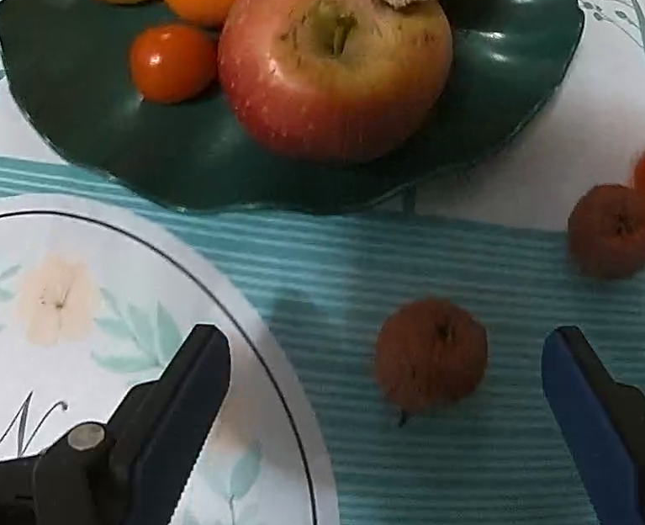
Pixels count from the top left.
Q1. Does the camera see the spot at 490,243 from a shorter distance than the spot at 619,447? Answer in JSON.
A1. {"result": false}

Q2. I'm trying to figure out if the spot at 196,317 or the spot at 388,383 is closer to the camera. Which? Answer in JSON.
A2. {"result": "spot at 388,383"}

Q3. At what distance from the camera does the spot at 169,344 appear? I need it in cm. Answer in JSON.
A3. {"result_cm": 15}

